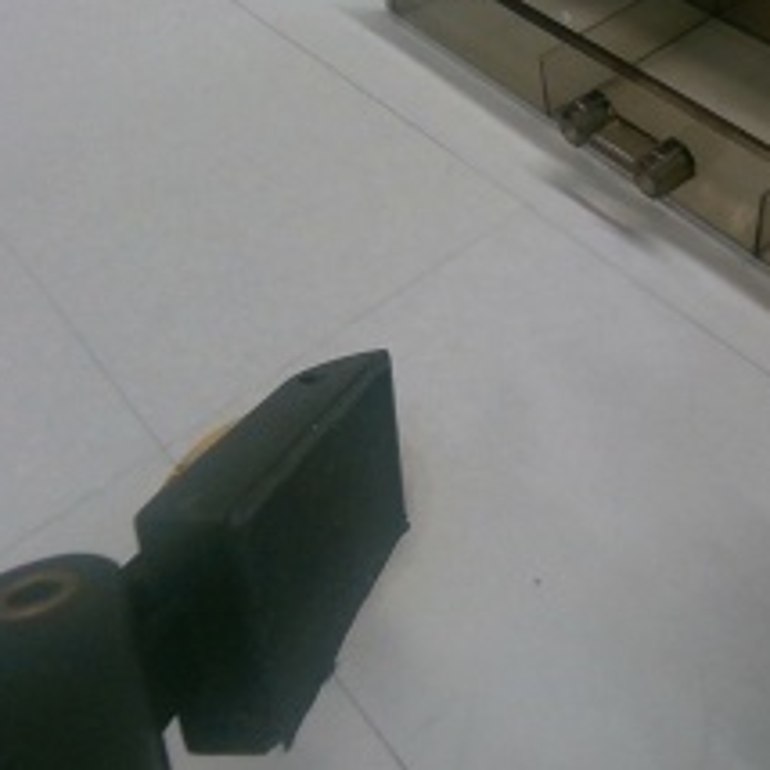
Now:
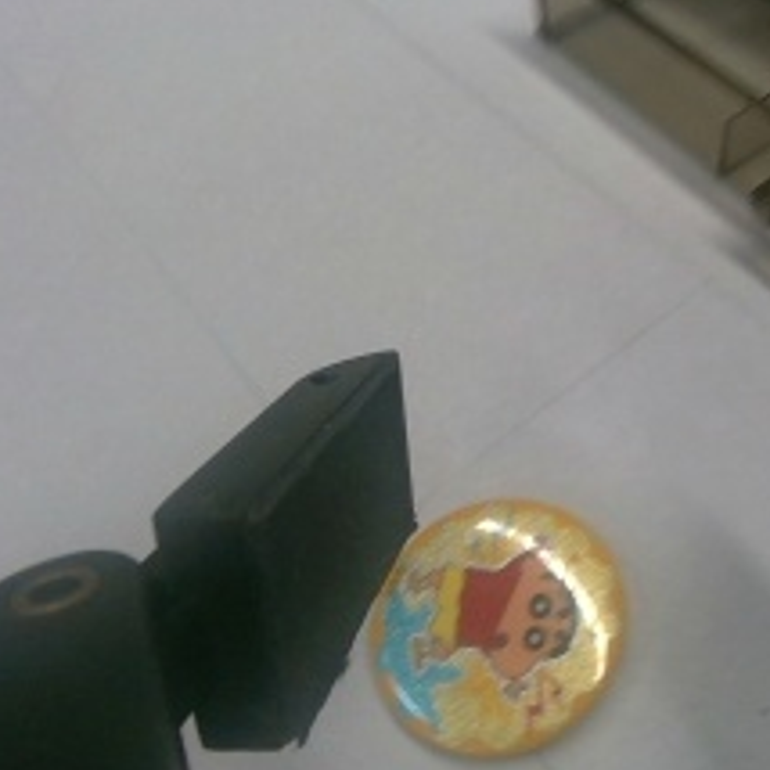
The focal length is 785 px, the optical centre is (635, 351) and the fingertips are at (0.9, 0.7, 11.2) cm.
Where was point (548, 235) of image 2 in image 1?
[376, 176]
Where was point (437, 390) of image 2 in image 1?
[249, 316]
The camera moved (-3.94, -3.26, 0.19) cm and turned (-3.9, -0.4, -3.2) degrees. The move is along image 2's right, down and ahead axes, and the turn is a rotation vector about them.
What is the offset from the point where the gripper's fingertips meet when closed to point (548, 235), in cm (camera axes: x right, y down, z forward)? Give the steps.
Match in image 1: (376, 176)
Lens distortion: small
Without the rotation = (376, 176) rotated by (3.9, 0.4, 3.2) degrees = (389, 105)
Parallax in x = 389 - 548 = -159 px
Pixels from centre = 389 - 635 = -246 px
Depth = (focal length * move right - pixels from centre * move ahead) / parallax = (785 * (-3.94) - (-246) * 0.19) / (-159) = (-3092.9 - (-46.74)) / (-159) = -3046.16 / (-159) = 19.2 cm
Right of the camera = (x - centre x) * depth / focal length = (548 - 635) * 19.2 / 785 = -2.1 cm
Down from the camera = (y - centre y) * depth / focal length = (235 - 351) * 19.2 / 785 = -2.8 cm
From the fingertips = (right, down, depth) - fingertips = (-2.1, -2.8, 19.2) - (0.9, 0.7, 11.2) = (-3.0, -3.5, 8.0) cm
Would closing now pinch that exact spot? no
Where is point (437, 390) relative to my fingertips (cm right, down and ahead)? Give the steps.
Match in image 1: (249, 316)
Lens distortion: small
Without the rotation = (249, 316) rotated by (3.9, 0.4, 3.2) degrees = (257, 241)
Parallax in x = 257 - 437 = -180 px
Pixels from centre = 257 - 635 = -378 px
Depth = (focal length * move right - pixels from centre * move ahead) / parallax = (785 * (-3.94) - (-378) * 0.19) / (-180) = (-3092.9 - (-71.82)) / (-180) = -3021.08 / (-180) = 16.8 cm
Right of the camera = (x - centre x) * depth / focal length = (437 - 635) * 16.8 / 785 = -4.2 cm
Down from the camera = (y - centre y) * depth / focal length = (390 - 351) * 16.8 / 785 = 0.8 cm
From the fingertips = (right, down, depth) - fingertips = (-4.2, 0.8, 16.8) - (0.9, 0.7, 11.2) = (-5.1, 0.1, 5.6) cm
Would closing now pinch that exact spot? no
